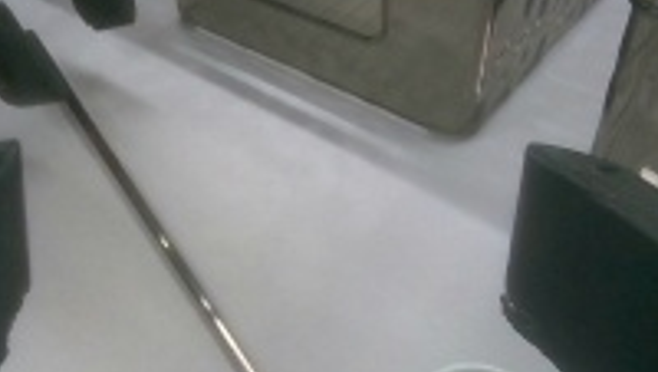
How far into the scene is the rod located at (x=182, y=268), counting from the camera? 9.0 inches
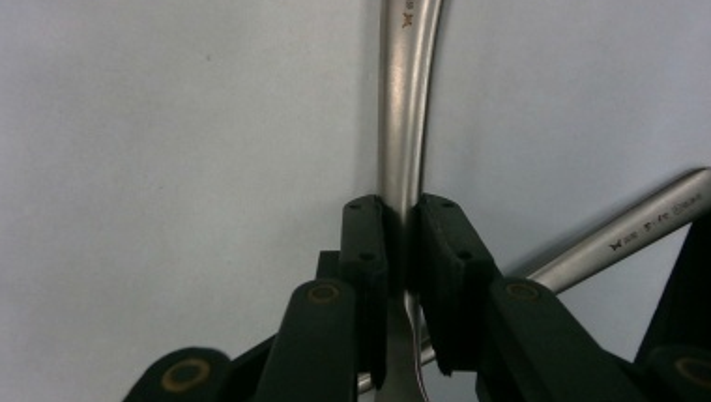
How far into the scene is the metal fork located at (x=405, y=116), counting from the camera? 3.8 inches
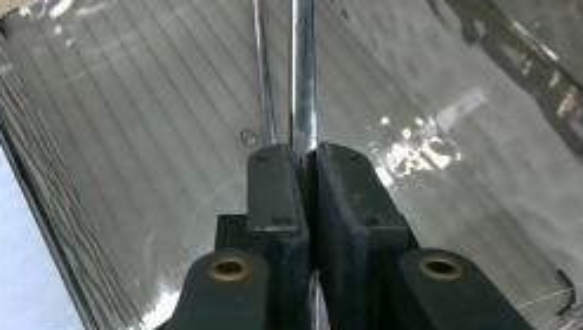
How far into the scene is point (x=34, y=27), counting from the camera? 9.7 inches
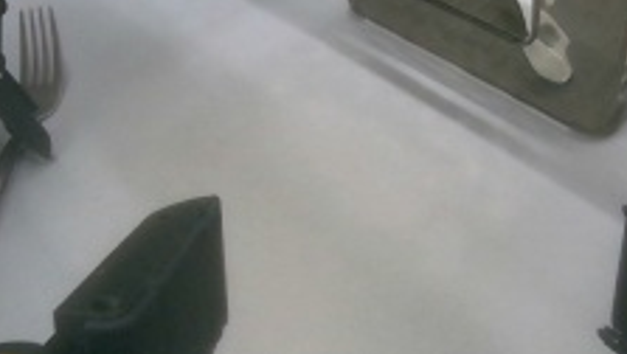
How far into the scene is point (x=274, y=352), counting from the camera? 7.9 inches
